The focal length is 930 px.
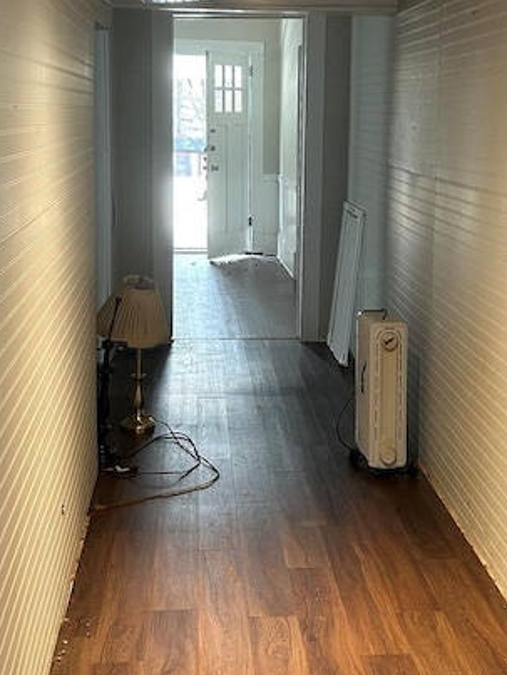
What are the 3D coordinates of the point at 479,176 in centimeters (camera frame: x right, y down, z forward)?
(84, -60, 341)

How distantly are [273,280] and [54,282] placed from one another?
18.7ft

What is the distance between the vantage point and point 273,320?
702 cm

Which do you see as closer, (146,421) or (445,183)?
(445,183)

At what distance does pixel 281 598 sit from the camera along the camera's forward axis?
10.7 feet

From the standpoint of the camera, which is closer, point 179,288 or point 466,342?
point 466,342

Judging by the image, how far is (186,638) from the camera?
3.02 metres

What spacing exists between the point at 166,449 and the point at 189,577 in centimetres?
121

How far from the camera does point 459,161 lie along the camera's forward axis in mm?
3669

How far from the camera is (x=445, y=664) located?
2.90 metres

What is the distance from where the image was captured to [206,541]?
3.65 m

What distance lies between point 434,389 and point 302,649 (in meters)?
1.55

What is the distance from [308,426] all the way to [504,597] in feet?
5.83

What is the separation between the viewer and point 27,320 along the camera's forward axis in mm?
2428

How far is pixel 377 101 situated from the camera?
536 cm

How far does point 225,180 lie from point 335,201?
11.6 feet

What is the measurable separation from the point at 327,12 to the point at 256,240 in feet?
16.8

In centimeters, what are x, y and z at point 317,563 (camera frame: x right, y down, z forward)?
(23, 82, 350)

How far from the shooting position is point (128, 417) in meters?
4.90

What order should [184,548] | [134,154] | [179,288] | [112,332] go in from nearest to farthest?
[184,548] → [112,332] → [134,154] → [179,288]

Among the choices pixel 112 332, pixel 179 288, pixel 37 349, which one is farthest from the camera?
pixel 179 288

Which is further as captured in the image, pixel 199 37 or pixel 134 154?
pixel 199 37

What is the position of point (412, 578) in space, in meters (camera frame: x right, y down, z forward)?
(0.57, 0.85, 3.40)
